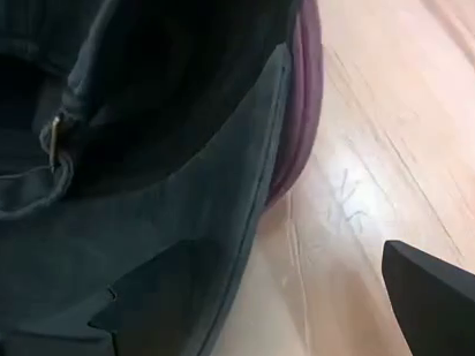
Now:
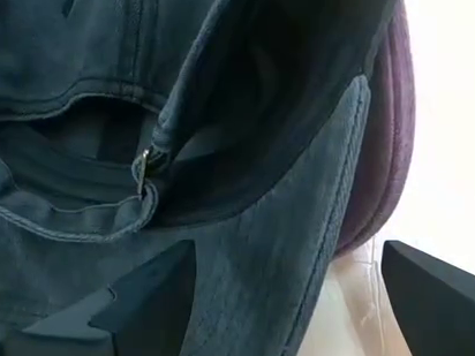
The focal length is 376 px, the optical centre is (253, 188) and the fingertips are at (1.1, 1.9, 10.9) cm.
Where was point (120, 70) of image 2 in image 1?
[9, 23]
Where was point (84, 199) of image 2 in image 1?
out of view
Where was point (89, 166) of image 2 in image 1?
out of view
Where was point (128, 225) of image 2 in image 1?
[39, 199]
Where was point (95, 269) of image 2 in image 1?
out of view
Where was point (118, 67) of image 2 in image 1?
[6, 19]
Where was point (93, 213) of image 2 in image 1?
out of view
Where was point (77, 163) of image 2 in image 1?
out of view
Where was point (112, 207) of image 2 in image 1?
[14, 180]
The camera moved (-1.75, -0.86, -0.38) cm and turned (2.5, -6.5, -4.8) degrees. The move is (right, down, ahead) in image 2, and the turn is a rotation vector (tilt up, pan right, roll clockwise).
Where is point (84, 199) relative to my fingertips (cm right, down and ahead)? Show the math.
In image 1: out of view, so can't triangulate
Depth ≈ 13.3 cm
Right of the camera = (x − centre x) × depth / focal length = (84 − 253) × 13.3 / 376 = -6.0 cm
Down from the camera = (y − centre y) × depth / focal length = (199 − 188) × 13.3 / 376 = 0.4 cm
From the fingertips = (right, down, depth) − fingertips = (-6.0, 0.4, 13.3) − (1.1, 1.9, 10.9) = (-7.1, -1.5, 2.4) cm
Between the fingers? no
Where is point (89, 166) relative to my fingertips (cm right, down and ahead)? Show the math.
In image 1: out of view, so can't triangulate
Depth ≈ 13.8 cm
Right of the camera = (x − centre x) × depth / focal length = (89 − 253) × 13.8 / 376 = -6.0 cm
Down from the camera = (y − centre y) × depth / focal length = (166 − 188) × 13.8 / 376 = -0.8 cm
From the fingertips = (right, down, depth) − fingertips = (-6.0, -0.8, 13.8) − (1.1, 1.9, 10.9) = (-7.1, -2.7, 2.9) cm
Between the fingers? no
